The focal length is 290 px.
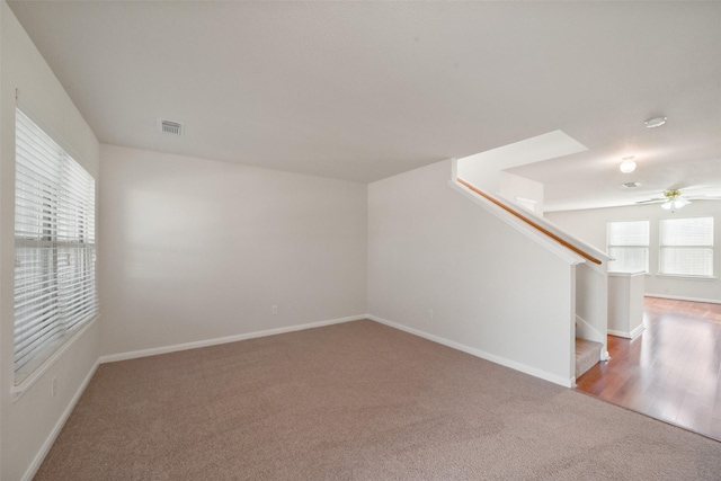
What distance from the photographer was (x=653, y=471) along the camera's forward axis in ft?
5.62

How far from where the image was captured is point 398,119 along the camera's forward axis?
8.75 ft

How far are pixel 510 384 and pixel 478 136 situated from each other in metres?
2.47

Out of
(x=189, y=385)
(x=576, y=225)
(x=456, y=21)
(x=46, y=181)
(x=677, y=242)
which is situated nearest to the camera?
(x=456, y=21)

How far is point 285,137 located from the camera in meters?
3.12

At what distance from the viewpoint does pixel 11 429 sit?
146 cm

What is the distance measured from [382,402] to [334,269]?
107 inches

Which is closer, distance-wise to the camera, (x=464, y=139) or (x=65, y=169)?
(x=65, y=169)

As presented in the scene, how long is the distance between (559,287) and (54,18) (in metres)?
4.07

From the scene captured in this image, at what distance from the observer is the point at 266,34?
62.6 inches

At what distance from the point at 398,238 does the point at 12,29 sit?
13.5ft

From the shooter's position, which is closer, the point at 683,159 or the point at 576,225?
the point at 683,159

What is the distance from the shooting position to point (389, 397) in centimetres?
254

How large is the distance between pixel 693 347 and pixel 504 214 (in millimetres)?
3242

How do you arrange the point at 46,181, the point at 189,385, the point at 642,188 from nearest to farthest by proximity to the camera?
the point at 46,181 → the point at 189,385 → the point at 642,188

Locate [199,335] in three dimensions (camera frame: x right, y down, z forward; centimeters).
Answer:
(-206, 122, 377)

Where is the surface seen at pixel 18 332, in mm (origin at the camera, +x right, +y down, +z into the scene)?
(-1828, 494, 1569)

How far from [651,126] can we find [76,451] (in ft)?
17.0

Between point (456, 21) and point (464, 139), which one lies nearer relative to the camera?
point (456, 21)

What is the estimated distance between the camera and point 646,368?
10.4 feet

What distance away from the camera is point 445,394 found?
8.46ft

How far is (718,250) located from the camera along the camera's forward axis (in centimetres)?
681

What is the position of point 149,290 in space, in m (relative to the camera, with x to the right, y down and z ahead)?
(-2.49, 0.58, 3.46)
